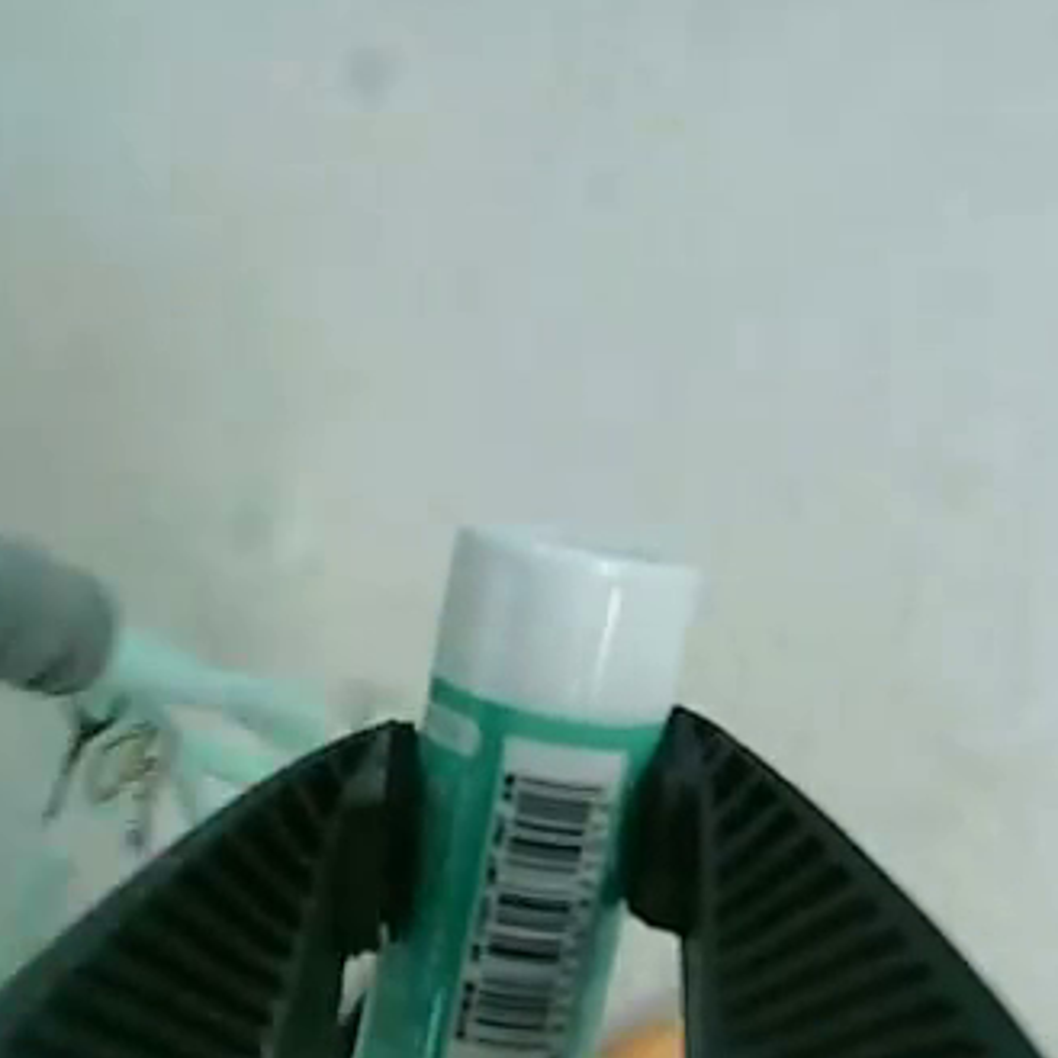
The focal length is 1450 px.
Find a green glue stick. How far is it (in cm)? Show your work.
Pixel: (525, 943)
Edge pixels: (412, 907), (617, 949)
Size in the image = sqrt((617 - 412)**2 + (949 - 907)**2) = 209 px
Real size ~ 1.9 cm
Distance = focal length * real size / size in the image = 1450 * 1.9 / 209 = 13.2 cm
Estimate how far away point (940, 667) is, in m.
0.316
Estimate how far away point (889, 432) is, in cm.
32.7
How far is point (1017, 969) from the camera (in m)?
0.302
